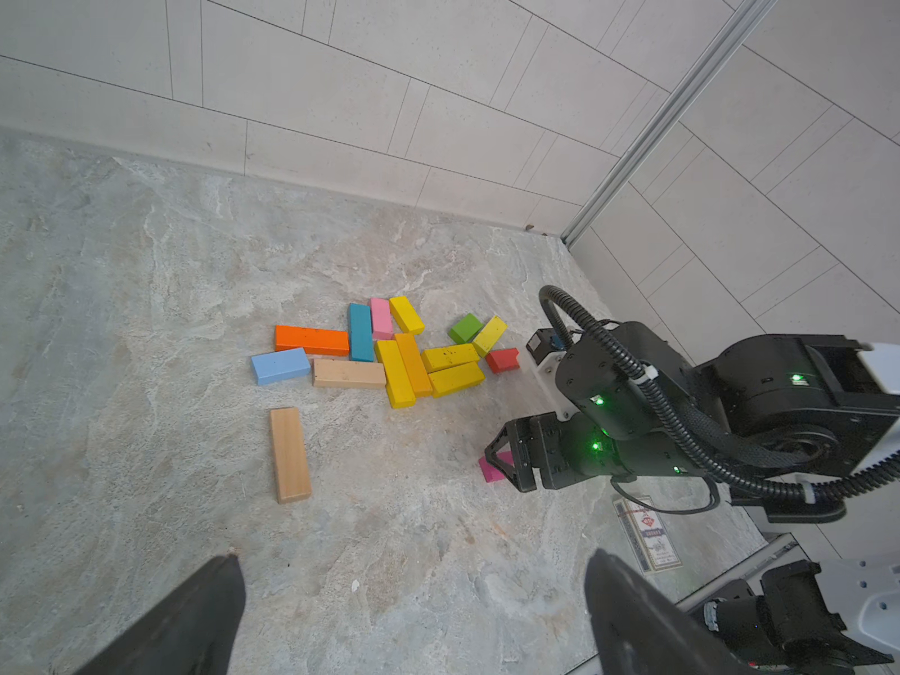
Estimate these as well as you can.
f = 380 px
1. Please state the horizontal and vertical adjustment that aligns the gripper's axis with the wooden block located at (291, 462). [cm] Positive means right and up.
-12.0, -16.3
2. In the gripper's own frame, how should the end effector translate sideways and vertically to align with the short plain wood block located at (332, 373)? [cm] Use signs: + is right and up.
-9.8, -12.9
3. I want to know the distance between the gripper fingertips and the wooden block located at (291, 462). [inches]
11.7
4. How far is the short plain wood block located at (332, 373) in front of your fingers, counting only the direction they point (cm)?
31.9
